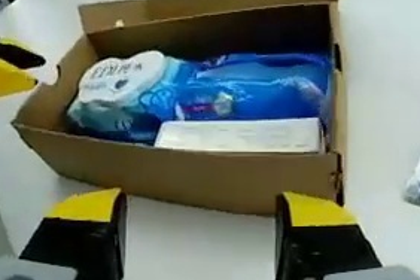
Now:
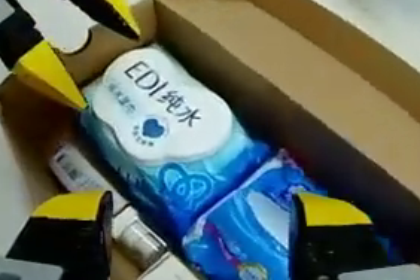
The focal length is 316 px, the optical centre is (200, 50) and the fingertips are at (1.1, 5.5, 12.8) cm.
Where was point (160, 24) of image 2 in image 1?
[98, 48]
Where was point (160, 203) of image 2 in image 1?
[149, 119]
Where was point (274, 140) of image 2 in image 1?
[199, 57]
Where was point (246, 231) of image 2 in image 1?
[204, 86]
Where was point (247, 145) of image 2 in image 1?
[182, 62]
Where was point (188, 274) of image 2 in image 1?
[183, 122]
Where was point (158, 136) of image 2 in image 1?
[126, 83]
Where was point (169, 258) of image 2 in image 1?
[166, 124]
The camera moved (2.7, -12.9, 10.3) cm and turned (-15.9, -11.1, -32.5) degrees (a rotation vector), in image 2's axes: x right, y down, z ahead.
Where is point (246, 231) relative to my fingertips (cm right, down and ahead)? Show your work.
Same point in image 1: (204, 86)
Lens distortion: too large to triangulate
Depth ≈ 15.4 cm
Right of the camera ≈ 2.6 cm
Down from the camera ≈ 10.1 cm
Offset = (right, down, depth) − fingertips = (2.6, 10.1, 15.4) − (1.1, 5.5, 12.8) = (1.5, 4.6, 2.6) cm
Between the fingers? no
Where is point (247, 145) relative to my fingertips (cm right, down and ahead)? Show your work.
Same point in image 1: (182, 62)
Lens distortion: small
Without the rotation = (182, 62) rotated by (15.9, 11.1, 32.5) degrees = (262, -18)
Disparity in y = -18 − 145 = -163 px
Pixels from centre = -18 − 50 = -68 px
Depth = (focal length × move down − pixels from centre × move ahead) ÷ disparity = (316 × (-12.9) − (-68) × 10.3) ÷ (-163) = (-4076.4 − (-700.4)) ÷ (-163) = -3376 ÷ (-163) = 20.7 cm
Right of the camera ≈ 3.2 cm
Down from the camera ≈ 6.5 cm
Offset = (right, down, depth) − fingertips = (3.2, 6.5, 20.7) − (1.1, 5.5, 12.8) = (2.1, 1.0, 7.9) cm
Between the fingers? no
